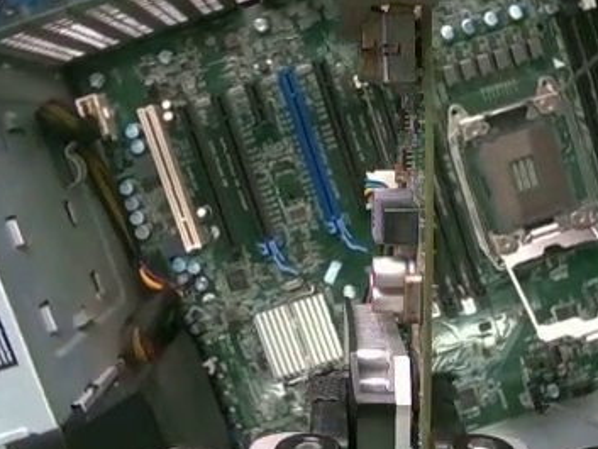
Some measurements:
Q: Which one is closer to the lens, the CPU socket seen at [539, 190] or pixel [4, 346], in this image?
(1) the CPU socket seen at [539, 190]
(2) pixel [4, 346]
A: 2
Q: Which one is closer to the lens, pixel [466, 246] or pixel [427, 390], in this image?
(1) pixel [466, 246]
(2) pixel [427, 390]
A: 2
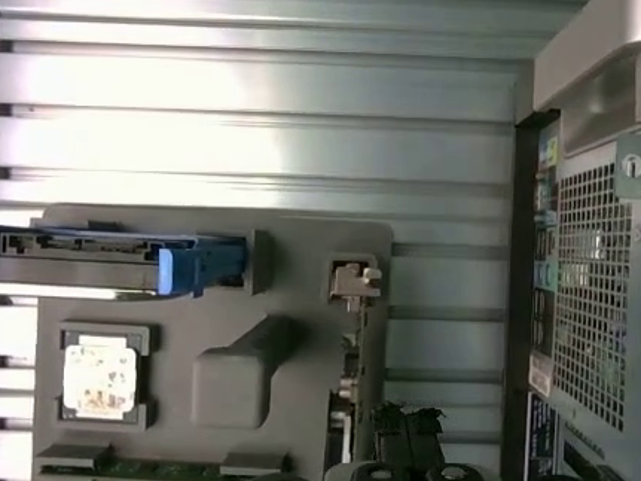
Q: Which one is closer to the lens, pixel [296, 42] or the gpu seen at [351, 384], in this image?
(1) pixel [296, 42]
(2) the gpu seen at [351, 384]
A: 2
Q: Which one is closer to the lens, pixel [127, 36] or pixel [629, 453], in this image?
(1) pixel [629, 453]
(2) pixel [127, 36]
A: 1
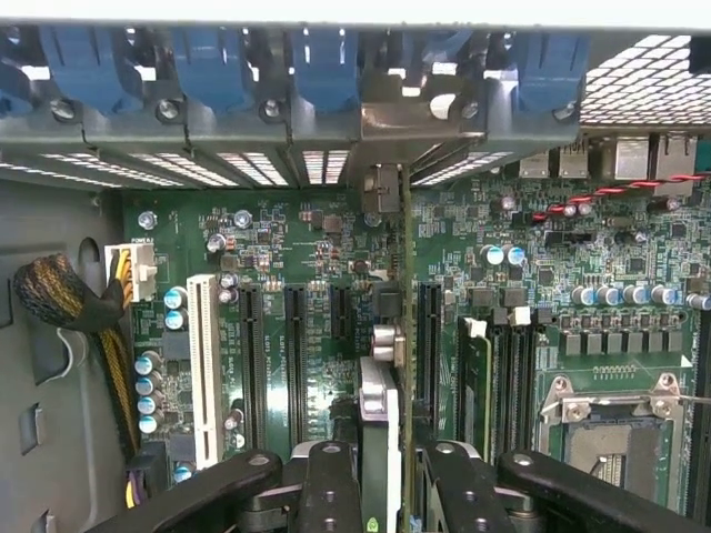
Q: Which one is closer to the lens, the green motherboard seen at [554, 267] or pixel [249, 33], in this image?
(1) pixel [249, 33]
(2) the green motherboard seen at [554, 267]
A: 1
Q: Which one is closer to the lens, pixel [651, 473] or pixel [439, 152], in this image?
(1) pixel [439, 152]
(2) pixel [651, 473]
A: 1
